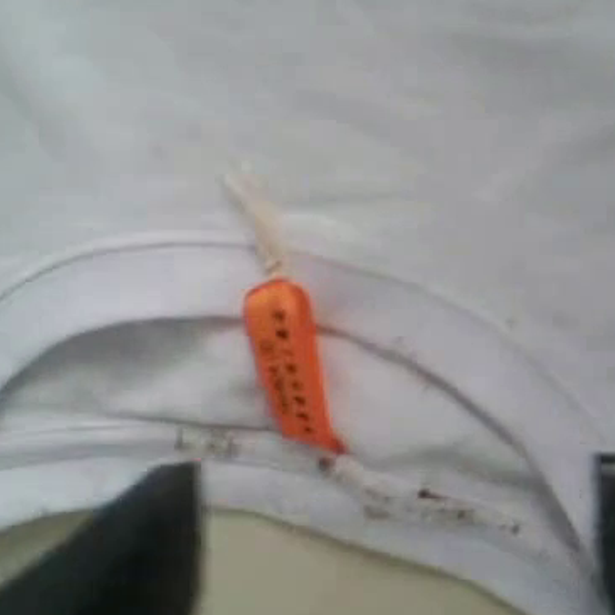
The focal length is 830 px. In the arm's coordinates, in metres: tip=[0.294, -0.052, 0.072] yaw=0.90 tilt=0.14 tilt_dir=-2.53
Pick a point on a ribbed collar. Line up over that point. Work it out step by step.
Ribbed collar: pixel (424, 311)
Going straight down, the gripper lands at: (441, 315)
Gap right in the picture ≈ -0.004 m
Gap up in the picture ≈ 0.000 m
Picture right, in the arm's axes = (cos(yaw), sin(yaw)) = (cos(0.90), sin(0.90)) = (0.622, 0.783)
Picture up, in the arm's axes = (-sin(yaw), cos(yaw)) = (-0.783, 0.622)
Move = gap right × picture right + gap up × picture up = -0.004 × (0.622, 0.783) + 0.000 × (-0.783, 0.622) = (-0.002, -0.003) m
New position = tip + move = (0.294, -0.052) + (-0.002, -0.003) = (0.292, -0.055) m
Distance to move = √((-0.002)² + (-0.003)²) = 0.004 m
Already lined up (within 0.02 m)? 0.004 < 0.02, so yes
